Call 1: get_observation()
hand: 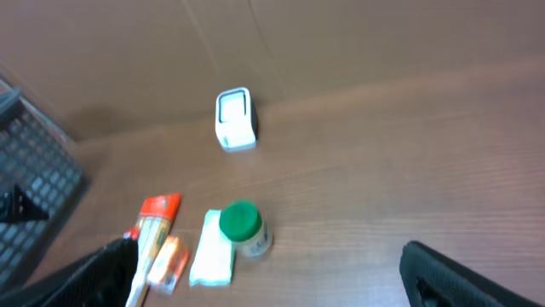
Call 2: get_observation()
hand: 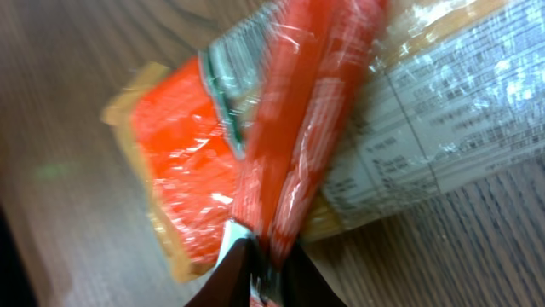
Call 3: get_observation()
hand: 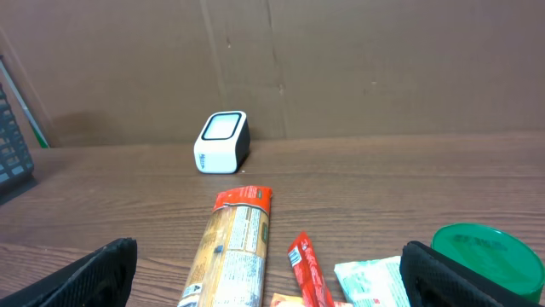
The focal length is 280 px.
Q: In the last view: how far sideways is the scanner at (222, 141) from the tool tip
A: left: 9.4 centimeters
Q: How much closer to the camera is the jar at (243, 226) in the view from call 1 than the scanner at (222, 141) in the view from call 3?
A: 11.3 centimeters
